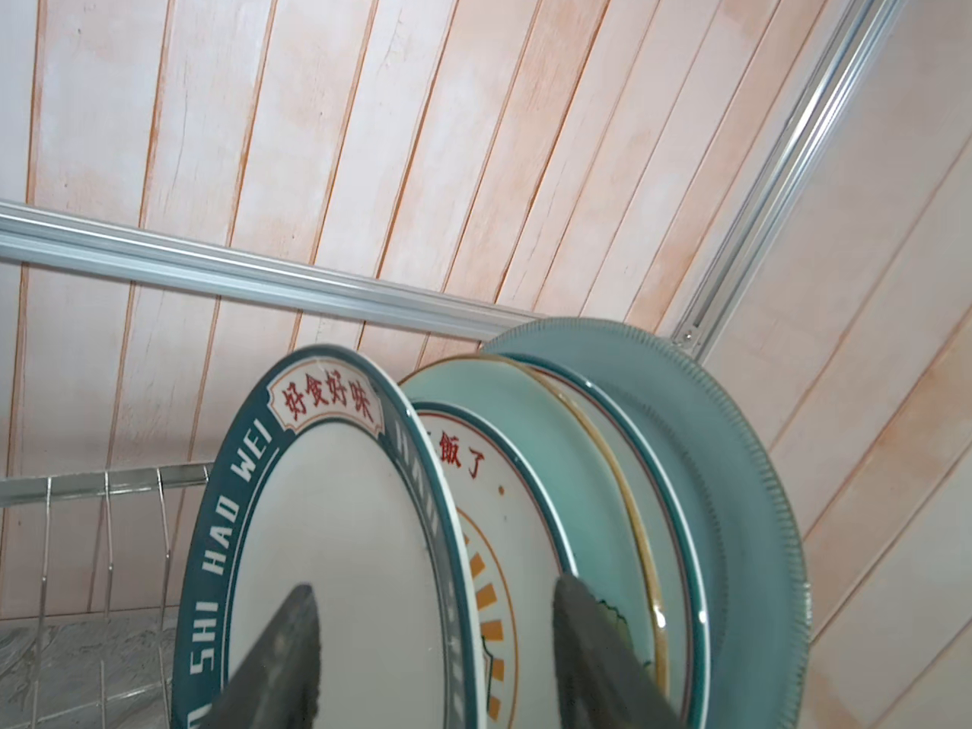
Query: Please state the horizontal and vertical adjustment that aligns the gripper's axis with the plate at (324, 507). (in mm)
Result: Move the gripper 43mm to the left and 71mm down.
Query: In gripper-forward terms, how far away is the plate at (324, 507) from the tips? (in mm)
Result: Still 93mm.
